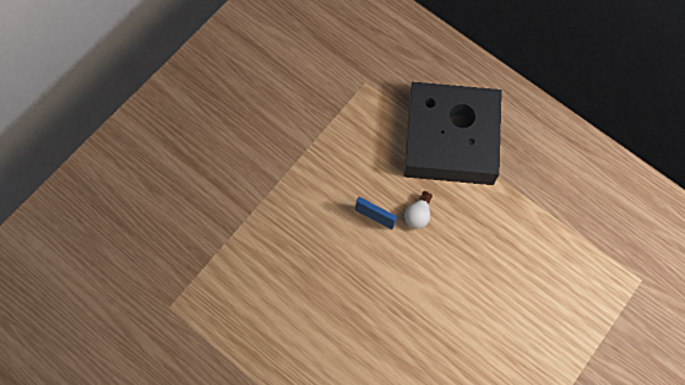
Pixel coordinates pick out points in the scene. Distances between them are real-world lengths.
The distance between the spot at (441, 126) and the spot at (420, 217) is 11.8 centimeters.
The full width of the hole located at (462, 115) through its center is 3.3 centimeters.
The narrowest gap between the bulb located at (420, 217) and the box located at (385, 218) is 1.2 centimeters.
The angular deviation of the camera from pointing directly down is 18°.
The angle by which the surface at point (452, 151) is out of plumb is 90°.
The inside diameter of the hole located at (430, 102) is 1.3 centimeters.
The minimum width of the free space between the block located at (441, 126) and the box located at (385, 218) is 6.1 centimeters.
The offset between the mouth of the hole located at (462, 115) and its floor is 3.4 centimeters.
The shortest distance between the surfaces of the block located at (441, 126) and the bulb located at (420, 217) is 2.1 centimeters.
